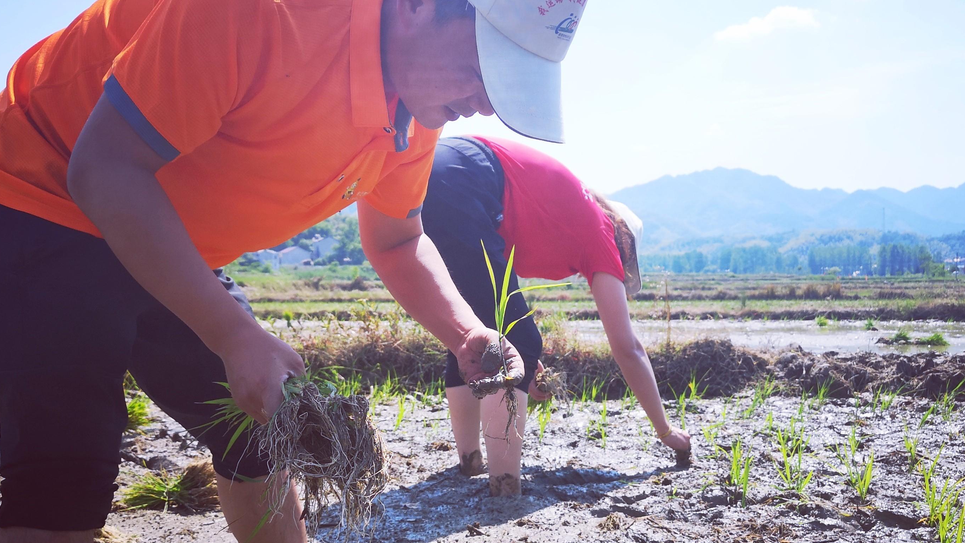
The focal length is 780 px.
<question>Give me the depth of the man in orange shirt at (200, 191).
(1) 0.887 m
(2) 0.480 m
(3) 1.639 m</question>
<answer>(1) 0.887 m</answer>
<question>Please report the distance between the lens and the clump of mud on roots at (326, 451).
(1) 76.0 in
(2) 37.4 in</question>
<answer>(2) 37.4 in</answer>
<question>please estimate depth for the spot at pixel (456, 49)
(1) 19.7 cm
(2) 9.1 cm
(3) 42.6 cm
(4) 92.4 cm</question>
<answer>(4) 92.4 cm</answer>
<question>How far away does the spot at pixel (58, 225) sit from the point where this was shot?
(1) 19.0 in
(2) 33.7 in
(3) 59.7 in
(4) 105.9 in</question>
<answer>(2) 33.7 in</answer>
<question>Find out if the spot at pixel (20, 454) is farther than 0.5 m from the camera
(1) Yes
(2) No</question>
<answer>(1) Yes</answer>
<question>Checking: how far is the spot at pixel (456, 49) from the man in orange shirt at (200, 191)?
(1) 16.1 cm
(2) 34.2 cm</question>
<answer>(2) 34.2 cm</answer>
